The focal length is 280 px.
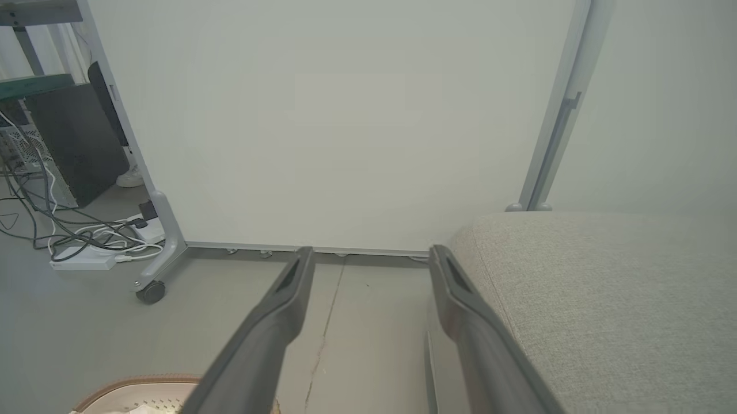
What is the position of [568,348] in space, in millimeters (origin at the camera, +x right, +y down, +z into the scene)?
(162, 114, 223)

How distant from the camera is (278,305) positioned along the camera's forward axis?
7.8 cm

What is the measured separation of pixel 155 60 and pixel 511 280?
29.65 inches

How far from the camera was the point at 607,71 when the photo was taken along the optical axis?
54.3 cm

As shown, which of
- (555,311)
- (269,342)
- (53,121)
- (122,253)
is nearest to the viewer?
(269,342)

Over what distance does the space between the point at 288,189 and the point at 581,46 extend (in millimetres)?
689

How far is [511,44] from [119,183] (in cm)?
170.4

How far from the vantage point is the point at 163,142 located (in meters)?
0.664

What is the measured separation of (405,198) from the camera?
71.1cm

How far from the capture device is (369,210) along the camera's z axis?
0.734 metres

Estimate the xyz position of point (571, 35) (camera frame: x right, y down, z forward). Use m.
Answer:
(0.388, -0.323, 0.520)

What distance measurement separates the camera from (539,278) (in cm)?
29.2

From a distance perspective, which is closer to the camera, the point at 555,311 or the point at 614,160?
the point at 555,311

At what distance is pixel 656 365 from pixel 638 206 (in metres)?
0.685

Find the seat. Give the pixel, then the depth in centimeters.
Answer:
[604,298], 25.5 centimeters

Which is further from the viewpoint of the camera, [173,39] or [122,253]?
[122,253]

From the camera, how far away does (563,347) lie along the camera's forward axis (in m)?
0.225

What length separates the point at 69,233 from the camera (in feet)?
3.130
